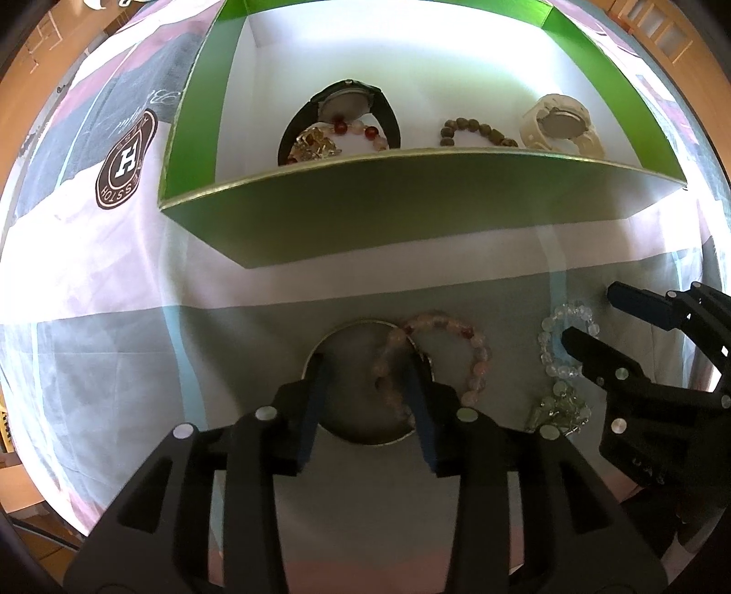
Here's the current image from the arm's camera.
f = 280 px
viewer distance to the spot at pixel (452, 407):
3.3 in
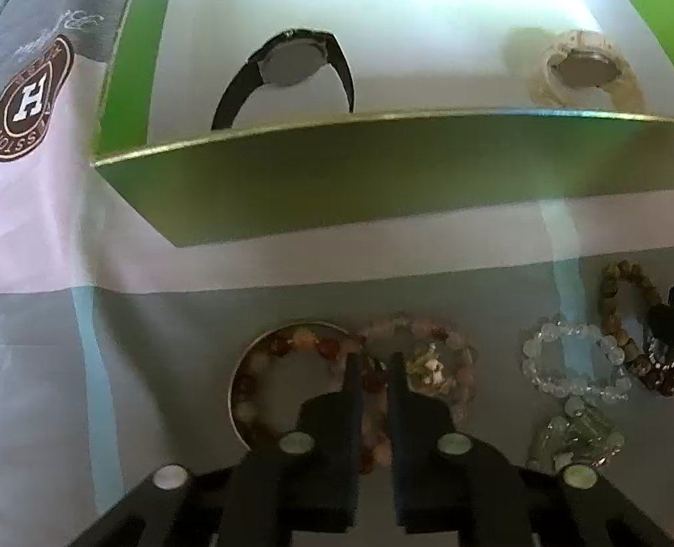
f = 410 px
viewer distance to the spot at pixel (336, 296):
6.2 in
